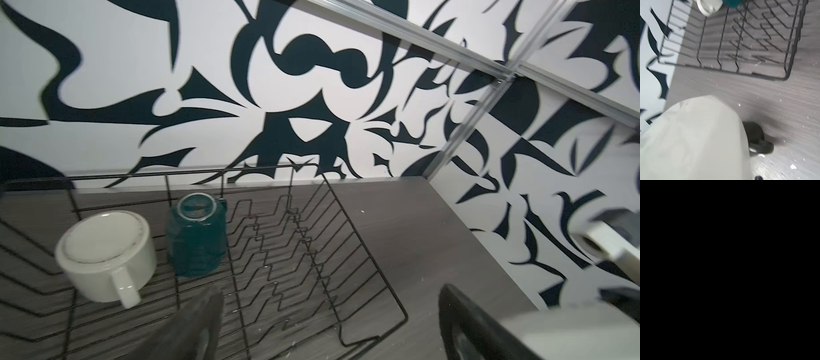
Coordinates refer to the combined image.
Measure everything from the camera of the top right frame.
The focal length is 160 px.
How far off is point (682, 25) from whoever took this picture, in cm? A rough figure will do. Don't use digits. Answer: Seventy-two centimetres.
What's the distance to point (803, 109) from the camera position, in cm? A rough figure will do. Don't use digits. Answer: Thirty centimetres.
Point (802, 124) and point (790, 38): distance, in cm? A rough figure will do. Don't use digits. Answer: Eighteen centimetres.
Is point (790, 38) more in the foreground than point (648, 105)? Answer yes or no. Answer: Yes.
